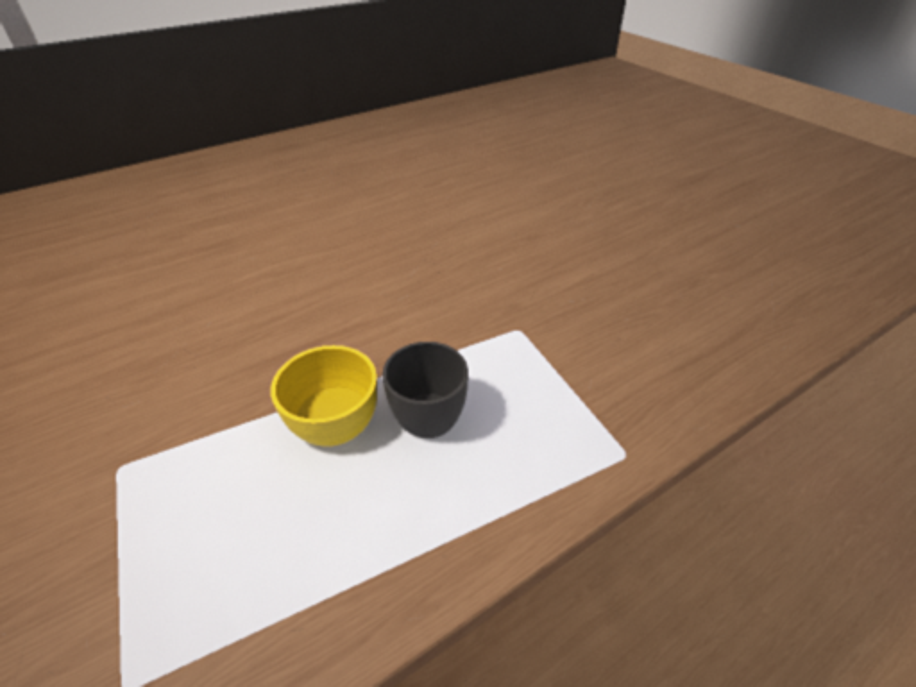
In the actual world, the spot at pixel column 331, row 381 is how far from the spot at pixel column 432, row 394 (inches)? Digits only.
4.4

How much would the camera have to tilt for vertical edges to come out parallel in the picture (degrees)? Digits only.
43

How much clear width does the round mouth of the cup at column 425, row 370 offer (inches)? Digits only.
3.1

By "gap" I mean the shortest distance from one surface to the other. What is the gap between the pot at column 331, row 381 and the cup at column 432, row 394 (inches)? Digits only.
0.3

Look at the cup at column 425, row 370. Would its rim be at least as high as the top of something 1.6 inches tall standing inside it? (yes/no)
yes

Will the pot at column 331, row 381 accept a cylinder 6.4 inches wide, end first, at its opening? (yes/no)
no

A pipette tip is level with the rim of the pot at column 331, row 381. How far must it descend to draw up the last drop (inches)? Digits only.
2.0

